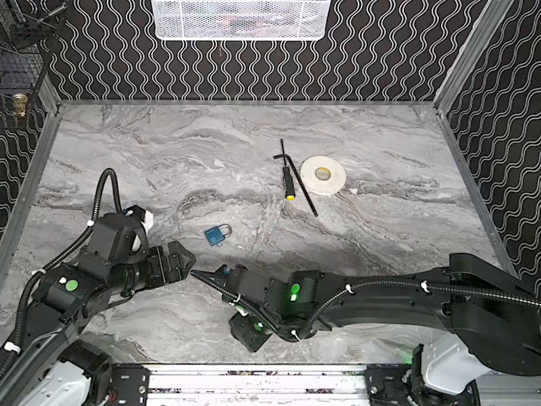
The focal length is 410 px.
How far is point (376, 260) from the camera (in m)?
0.921
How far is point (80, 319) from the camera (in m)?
0.533
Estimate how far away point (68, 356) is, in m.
0.656
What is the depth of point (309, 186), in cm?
102.8
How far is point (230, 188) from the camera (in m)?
1.039
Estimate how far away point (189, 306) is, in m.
0.855
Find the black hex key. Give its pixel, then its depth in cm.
(286, 156), 109.5 cm
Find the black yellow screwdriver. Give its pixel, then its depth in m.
(287, 186), 1.021 m
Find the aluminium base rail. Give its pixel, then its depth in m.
(171, 392), 0.768 m
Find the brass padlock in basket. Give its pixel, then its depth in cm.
(19, 98), 82.5 cm
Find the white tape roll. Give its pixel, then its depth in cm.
(324, 176), 106.0 cm
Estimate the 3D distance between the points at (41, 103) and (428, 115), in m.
1.148
